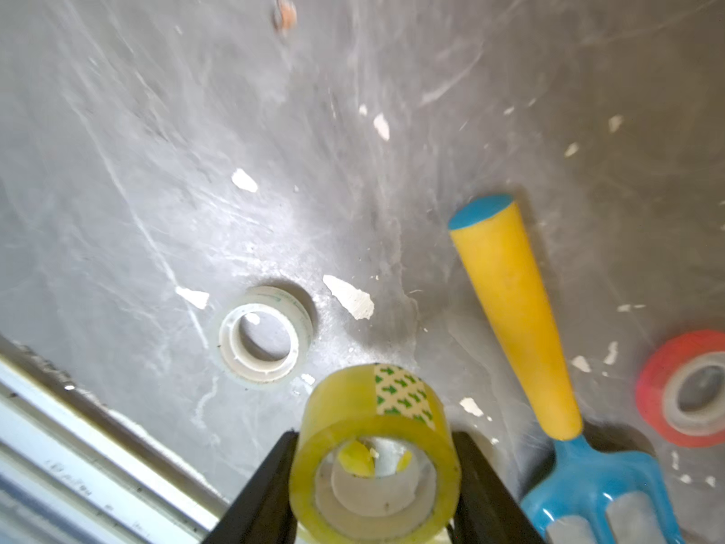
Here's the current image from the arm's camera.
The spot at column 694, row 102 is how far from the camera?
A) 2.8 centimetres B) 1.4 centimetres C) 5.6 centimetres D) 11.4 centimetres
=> D) 11.4 centimetres
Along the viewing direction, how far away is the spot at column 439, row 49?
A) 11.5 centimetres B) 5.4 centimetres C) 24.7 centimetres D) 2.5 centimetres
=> A) 11.5 centimetres
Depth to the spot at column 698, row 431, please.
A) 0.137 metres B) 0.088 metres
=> A) 0.137 metres
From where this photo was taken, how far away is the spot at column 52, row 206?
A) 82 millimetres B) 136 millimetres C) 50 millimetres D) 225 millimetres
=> B) 136 millimetres
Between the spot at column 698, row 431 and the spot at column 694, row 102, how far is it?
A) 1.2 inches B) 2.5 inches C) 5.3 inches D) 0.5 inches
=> C) 5.3 inches
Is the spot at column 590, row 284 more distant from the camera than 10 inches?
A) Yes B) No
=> B) No
